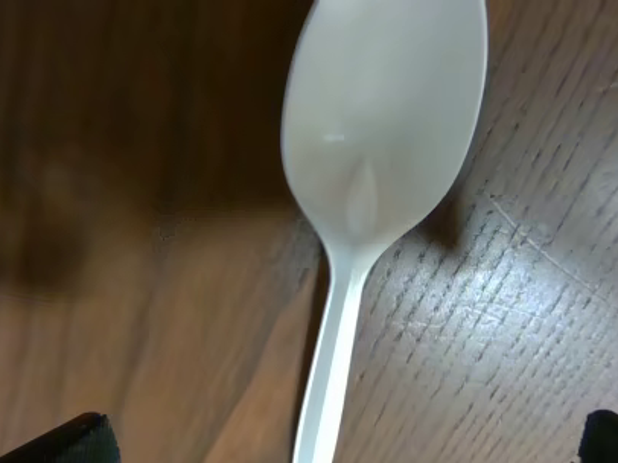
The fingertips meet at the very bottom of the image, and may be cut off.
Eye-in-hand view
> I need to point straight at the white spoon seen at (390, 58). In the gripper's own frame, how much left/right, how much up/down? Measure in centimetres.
It's 0.9 cm right and 6.9 cm up.
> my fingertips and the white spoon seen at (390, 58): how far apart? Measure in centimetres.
7.5 cm in a straight line.
